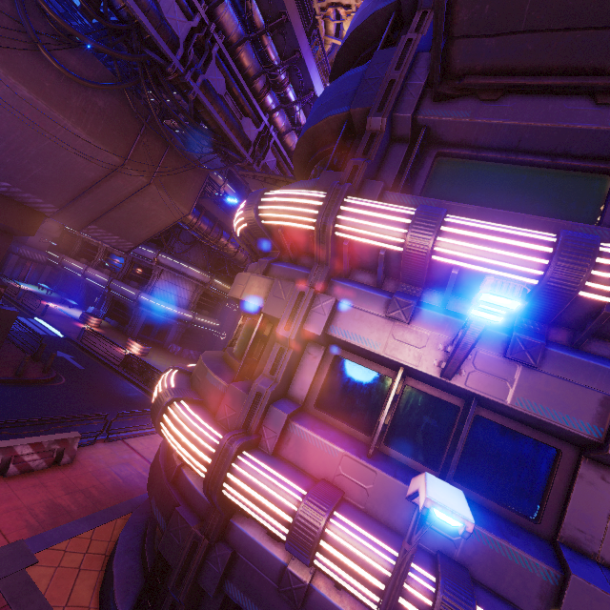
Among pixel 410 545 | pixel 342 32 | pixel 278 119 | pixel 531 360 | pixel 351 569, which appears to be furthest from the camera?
pixel 342 32

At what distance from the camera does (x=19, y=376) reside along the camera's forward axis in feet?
46.7

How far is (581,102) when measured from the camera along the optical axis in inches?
201

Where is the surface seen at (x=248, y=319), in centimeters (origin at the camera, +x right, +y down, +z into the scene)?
(-151, 39, 812)

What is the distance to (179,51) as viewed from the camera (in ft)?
35.9

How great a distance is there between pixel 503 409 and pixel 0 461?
40.2 feet

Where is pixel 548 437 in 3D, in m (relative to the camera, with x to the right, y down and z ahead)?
(3.67, 1.99, 4.60)

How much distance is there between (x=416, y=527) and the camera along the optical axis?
11.7 feet

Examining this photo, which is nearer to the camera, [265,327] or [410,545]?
[410,545]

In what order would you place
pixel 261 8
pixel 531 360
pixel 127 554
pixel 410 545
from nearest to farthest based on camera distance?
pixel 410 545 < pixel 531 360 < pixel 127 554 < pixel 261 8

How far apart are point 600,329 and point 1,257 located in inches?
817

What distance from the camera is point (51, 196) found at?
550 inches

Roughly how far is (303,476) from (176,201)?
16.0 metres

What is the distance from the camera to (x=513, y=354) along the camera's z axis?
4469mm

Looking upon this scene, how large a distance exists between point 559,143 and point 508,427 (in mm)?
4960

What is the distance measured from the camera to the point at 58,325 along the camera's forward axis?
2486 centimetres

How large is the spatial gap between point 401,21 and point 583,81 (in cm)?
454

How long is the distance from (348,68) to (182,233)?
27.9m

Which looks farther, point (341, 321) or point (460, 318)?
point (341, 321)

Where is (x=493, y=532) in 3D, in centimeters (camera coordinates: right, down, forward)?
(257, 311, 417)

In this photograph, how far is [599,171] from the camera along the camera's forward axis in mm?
5316

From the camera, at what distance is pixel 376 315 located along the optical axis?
5.41 metres

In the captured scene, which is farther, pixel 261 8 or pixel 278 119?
pixel 278 119
